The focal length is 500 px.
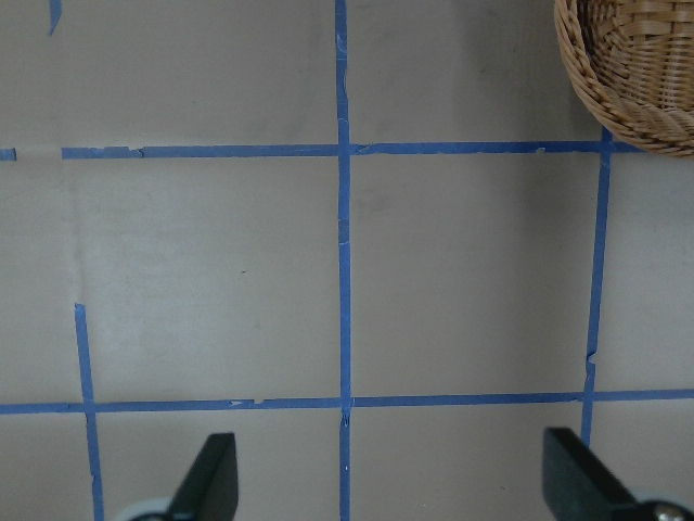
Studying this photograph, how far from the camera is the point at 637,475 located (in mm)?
507

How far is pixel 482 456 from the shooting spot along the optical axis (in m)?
0.498

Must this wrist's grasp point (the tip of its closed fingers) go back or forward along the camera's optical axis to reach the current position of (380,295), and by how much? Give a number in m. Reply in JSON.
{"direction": "forward", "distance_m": 0.309}

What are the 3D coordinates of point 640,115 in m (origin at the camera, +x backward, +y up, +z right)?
(-0.409, 0.118, 0.237)

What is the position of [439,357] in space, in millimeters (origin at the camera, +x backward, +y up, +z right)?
(-480, -92, 86)

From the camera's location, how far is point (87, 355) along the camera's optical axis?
472 mm

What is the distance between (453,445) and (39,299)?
415 mm

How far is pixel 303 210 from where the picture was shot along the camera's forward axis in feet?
1.489

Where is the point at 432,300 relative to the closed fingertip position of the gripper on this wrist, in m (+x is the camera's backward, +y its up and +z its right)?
(-0.311, 0.021, 0.066)

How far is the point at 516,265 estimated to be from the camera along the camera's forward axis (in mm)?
467

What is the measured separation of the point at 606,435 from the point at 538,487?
8.5 cm

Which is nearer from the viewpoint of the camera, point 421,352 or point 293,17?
point 293,17

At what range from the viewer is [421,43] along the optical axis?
1.421ft

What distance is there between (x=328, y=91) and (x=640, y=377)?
401mm

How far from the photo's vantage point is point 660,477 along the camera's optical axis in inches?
19.98

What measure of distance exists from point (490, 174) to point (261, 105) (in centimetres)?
21.1

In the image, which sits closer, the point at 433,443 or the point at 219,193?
the point at 219,193

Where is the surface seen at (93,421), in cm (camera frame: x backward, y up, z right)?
(-48.3, -15.5, -24.5)

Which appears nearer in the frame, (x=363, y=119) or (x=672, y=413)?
(x=363, y=119)

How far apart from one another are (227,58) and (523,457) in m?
0.466

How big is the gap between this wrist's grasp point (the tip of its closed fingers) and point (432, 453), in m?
0.368

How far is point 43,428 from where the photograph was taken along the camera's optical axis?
483 millimetres

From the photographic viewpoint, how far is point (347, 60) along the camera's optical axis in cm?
43.4

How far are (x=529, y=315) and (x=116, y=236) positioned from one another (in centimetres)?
38.7

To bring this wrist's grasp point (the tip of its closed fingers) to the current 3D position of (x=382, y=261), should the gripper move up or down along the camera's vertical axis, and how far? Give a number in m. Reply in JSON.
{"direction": "up", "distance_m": 0.057}
